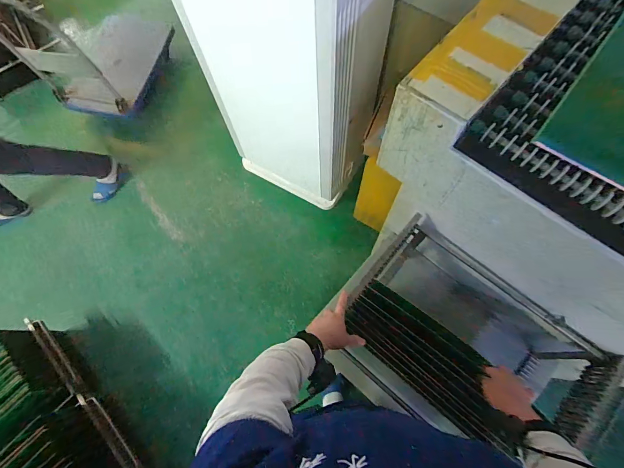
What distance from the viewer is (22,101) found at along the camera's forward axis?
2070mm

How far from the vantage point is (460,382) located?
709mm

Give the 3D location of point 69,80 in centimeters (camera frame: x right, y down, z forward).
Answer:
(-142.7, -89.6, 183.1)

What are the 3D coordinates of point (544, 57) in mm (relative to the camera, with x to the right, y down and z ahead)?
(508, -386, 750)

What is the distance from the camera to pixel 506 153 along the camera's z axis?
2.218 feet

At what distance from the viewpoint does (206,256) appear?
167.2cm

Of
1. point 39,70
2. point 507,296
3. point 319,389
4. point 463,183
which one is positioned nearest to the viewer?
point 319,389

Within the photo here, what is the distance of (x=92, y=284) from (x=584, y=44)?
2.04 m

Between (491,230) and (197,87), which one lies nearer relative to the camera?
(491,230)

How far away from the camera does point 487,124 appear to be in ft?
2.22

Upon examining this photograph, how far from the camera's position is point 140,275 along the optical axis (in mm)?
1638

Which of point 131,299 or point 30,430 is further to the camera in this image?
point 131,299

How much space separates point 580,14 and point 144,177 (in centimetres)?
200.3

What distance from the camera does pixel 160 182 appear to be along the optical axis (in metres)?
1.90

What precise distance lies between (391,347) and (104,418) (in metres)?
1.20

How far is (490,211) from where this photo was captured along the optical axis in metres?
0.70

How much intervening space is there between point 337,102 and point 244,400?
0.93 meters

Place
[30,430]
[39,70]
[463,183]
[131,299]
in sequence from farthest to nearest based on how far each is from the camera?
[39,70], [131,299], [30,430], [463,183]

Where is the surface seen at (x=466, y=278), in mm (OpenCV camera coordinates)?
(461, 137, 993)

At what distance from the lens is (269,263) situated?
1697mm

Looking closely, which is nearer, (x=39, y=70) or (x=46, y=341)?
(x=46, y=341)

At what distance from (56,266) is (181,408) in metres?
1.03

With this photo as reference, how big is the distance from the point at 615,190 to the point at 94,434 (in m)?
1.77
